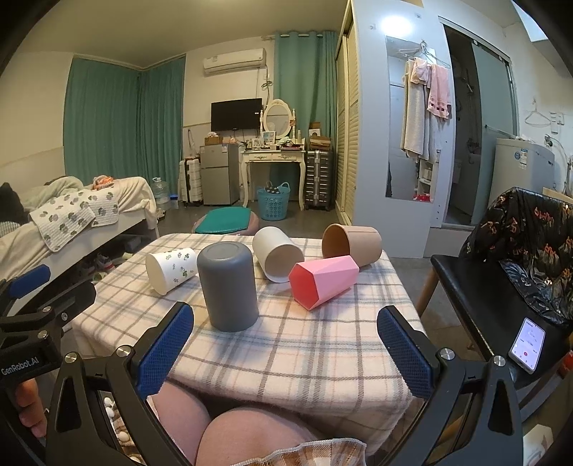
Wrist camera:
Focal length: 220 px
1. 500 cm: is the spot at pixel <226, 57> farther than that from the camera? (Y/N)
N
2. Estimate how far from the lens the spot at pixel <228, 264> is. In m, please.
0.234 m
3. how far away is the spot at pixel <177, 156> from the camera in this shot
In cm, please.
300.4 cm
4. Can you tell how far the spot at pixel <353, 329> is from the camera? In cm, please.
26.2 cm
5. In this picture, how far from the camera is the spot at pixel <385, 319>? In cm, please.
9.4 cm
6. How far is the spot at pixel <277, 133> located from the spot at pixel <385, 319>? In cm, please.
289.4 cm
